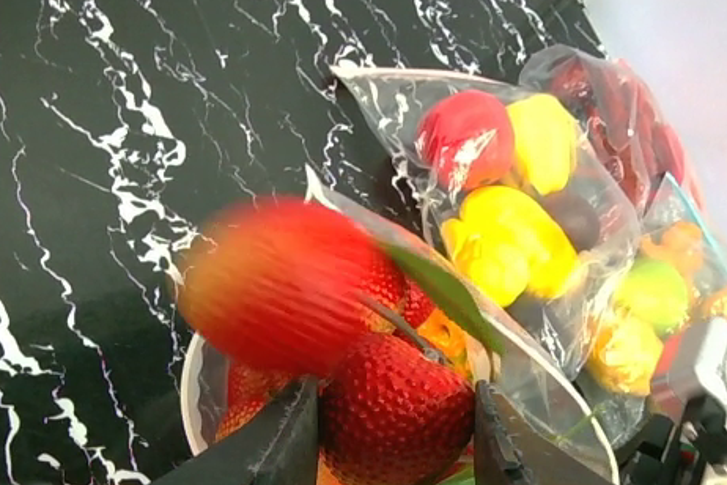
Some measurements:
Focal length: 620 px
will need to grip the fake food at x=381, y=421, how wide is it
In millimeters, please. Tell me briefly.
A gripper closing on the fake food at x=381, y=421 needs an opening of about 33 mm.
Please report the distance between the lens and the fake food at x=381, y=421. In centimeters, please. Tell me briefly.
The fake food at x=381, y=421 sits 13.3 cm from the camera.
